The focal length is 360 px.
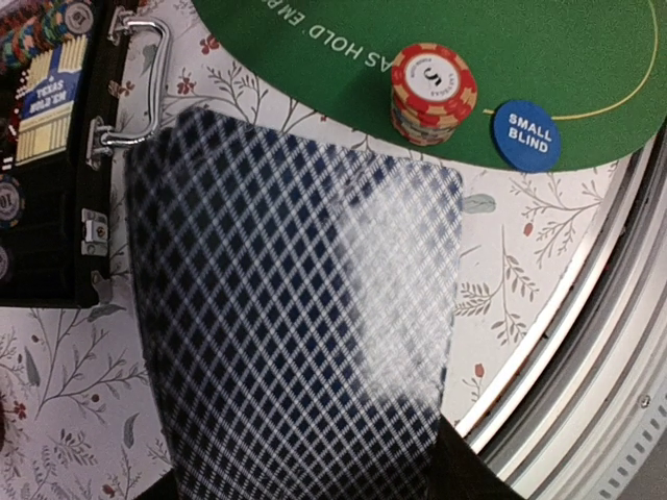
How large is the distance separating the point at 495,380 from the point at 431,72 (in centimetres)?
17.2

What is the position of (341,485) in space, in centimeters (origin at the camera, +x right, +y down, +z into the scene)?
(0.2, 4.7, 5.9)

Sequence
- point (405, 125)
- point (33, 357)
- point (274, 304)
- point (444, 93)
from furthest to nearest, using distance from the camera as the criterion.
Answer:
point (33, 357), point (405, 125), point (444, 93), point (274, 304)

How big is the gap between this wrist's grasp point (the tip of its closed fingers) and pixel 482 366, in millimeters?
126

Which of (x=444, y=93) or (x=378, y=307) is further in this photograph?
(x=444, y=93)

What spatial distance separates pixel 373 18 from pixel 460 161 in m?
0.112

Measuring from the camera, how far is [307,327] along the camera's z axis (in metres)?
0.059

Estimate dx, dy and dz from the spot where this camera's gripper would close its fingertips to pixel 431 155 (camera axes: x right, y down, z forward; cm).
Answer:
(5.8, -10.3, 10.0)

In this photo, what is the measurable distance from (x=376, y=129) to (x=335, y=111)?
27mm

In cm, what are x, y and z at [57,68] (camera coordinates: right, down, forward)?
(-19.9, -13.0, 18.4)

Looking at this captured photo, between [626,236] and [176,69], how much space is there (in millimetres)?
336

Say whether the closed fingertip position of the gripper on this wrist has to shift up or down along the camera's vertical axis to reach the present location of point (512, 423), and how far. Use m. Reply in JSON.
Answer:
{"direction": "down", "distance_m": 0.064}

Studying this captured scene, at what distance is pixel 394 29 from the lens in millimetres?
200

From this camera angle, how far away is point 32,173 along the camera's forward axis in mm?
191

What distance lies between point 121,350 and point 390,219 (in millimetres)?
209

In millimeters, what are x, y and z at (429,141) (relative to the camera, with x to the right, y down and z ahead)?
(54, -57, 184)

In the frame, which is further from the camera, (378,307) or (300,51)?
(300,51)

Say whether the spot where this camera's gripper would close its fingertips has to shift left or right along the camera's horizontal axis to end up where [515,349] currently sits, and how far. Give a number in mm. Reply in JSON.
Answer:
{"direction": "right", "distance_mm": 108}

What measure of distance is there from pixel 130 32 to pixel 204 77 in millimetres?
85

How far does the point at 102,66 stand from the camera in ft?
0.600

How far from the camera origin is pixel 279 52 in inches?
7.98

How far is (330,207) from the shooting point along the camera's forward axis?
60 mm

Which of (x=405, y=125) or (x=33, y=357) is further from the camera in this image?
(x=33, y=357)

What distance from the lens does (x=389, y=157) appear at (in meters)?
0.065

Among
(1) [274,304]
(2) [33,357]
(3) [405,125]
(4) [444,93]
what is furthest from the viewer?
(2) [33,357]

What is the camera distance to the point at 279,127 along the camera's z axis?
20.1cm

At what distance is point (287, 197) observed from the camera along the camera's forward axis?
0.188ft
